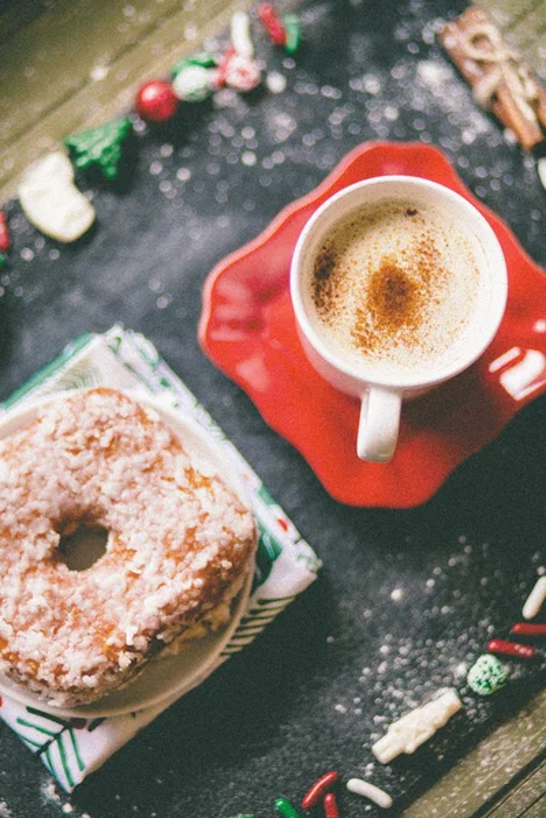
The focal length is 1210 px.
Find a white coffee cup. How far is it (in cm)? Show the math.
Pixel: (359, 375)
Edge pixels: (367, 460), (417, 179)
Apparent size = √((417 - 367)² + (460 - 179)²) = 285 px
True size ≈ 10.2 cm
Distance = focal length × true size / apparent size = 1210 × 10.2 / 285 = 43.3 cm
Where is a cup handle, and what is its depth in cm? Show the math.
Pixel: (378, 424)
Edge pixels: (373, 461), (384, 389)
Apparent size = √((384 - 373)² + (461 - 389)²) = 73 px
True size ≈ 2.5 cm
Distance = focal length × true size / apparent size = 1210 × 2.5 / 73 = 41.4 cm
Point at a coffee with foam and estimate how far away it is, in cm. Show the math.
Pixel: (397, 288)
Edge pixels: (310, 319), (485, 255)
Apparent size = √((485 - 310)² + (319 - 255)²) = 186 px
True size ≈ 6.8 cm
Distance = focal length × true size / apparent size = 1210 × 6.8 / 186 = 44.2 cm
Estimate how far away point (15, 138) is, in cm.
51.4
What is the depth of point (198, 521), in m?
0.43
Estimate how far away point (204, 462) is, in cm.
44.5
